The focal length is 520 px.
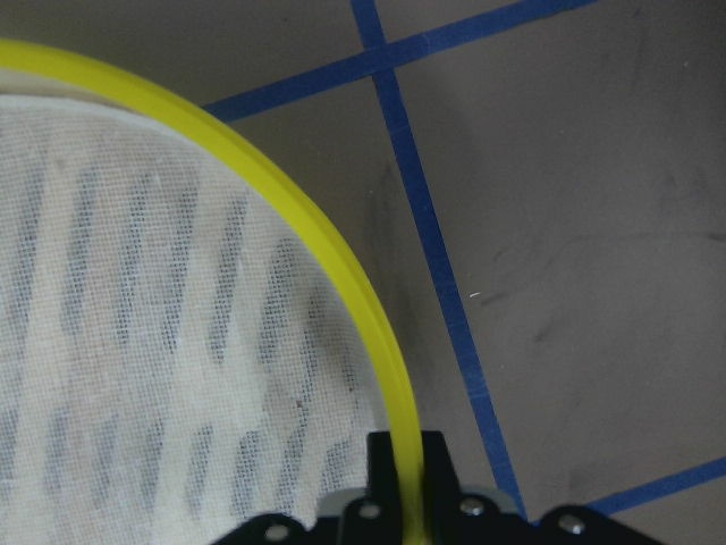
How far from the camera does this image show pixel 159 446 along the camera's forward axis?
0.168 metres

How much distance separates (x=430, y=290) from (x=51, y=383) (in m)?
0.153

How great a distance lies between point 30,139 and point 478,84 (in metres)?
0.173

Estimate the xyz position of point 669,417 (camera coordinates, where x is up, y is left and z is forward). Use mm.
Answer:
(-73, -148, 257)

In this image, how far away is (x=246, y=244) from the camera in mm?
156

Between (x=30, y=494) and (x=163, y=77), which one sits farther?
(x=163, y=77)

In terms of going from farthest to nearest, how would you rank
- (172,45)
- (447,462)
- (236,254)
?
(172,45)
(236,254)
(447,462)

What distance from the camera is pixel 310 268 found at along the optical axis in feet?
0.511

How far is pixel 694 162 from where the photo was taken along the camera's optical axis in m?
0.241

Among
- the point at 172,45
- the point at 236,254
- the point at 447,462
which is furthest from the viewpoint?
the point at 172,45

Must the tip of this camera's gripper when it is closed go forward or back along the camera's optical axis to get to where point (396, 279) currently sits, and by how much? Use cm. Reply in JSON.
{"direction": "forward", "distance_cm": 8.2}

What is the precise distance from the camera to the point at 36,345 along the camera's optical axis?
0.525 ft

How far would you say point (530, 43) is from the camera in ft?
0.758

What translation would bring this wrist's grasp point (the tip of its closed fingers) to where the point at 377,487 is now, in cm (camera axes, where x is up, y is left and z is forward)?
(0.8, 0.9, -3.5)

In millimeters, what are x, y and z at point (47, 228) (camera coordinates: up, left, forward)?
(12, 95, 154)

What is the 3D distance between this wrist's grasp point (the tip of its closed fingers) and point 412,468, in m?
0.024

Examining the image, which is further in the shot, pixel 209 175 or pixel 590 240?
pixel 590 240

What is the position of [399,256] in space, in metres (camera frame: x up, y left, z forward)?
(0.006, -0.014, 0.241)

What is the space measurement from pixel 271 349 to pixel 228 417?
0.027 m

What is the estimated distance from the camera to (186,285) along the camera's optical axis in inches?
6.28

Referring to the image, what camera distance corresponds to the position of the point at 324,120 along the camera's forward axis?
231 millimetres

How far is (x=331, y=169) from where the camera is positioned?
0.234 metres

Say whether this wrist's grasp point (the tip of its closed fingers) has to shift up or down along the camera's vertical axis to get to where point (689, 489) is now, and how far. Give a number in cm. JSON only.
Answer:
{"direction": "down", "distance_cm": 5.1}

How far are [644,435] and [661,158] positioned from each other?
0.134 meters

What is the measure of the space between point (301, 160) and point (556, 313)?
13.8 centimetres

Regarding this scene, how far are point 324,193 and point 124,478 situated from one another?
135mm

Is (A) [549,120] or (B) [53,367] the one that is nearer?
(B) [53,367]
